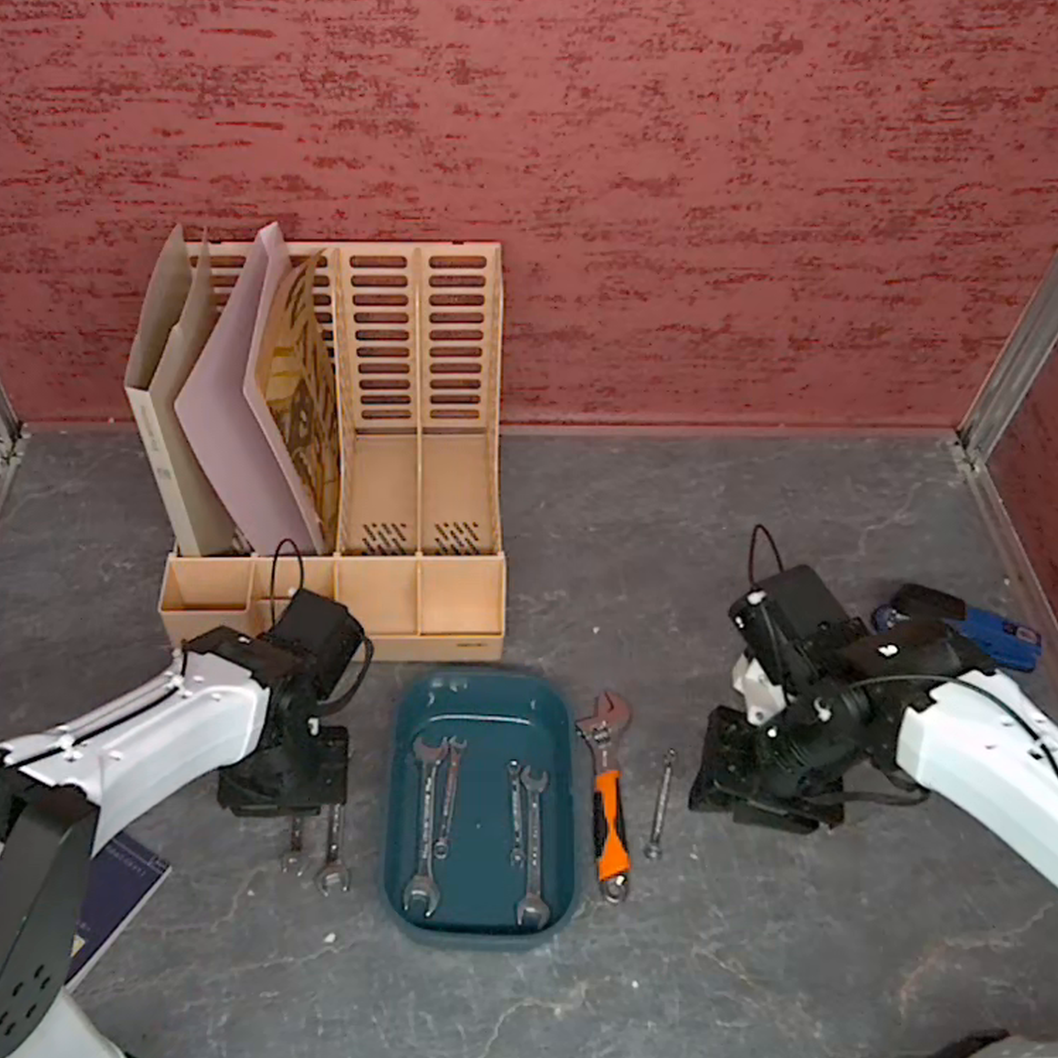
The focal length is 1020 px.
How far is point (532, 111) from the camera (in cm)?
94.8
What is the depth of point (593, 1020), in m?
0.820
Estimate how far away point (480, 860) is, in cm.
90.0
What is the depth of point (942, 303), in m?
1.123
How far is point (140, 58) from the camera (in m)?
0.911
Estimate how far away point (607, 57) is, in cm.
90.9
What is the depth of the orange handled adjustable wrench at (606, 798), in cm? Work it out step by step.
Edges: (603, 693), (609, 903)
True size ~ 19.3 cm
Size in the image = sqrt((609 - 603)**2 + (903 - 693)**2) = 210 px
Depth = focal length * true size / size in the image = 1020 * 19.3 / 210 = 93.7 cm
